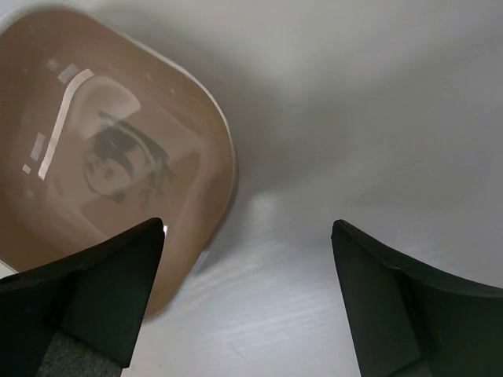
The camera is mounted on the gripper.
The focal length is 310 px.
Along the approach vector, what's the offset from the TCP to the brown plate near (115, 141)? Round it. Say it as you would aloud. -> five centimetres
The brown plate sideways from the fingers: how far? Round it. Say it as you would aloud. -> eight centimetres left
